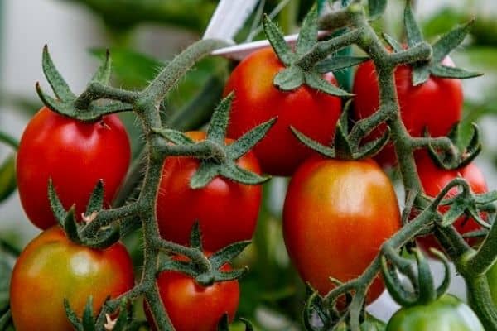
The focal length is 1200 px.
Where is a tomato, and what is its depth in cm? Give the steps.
Position in the image: (338, 219)
Edge pixels: (323, 294), (349, 161)
Apparent span = √((349 - 323)² + (294 - 161)²) = 136 px
Actual span ≈ 4.3 cm
Distance = focal length × actual span / apparent span = 1200 × 4.3 / 136 = 37.9 cm
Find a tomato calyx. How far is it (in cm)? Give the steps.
Position in the image: (218, 149)
Edge pixels: (163, 146), (249, 149)
Apparent span = √((249 - 163)² + (149 - 146)²) = 86 px
Actual span ≈ 2.6 cm
Distance = focal length × actual span / apparent span = 1200 × 2.6 / 86 = 36.3 cm
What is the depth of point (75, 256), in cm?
36.5
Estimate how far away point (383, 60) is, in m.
0.375
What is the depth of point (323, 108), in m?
0.396
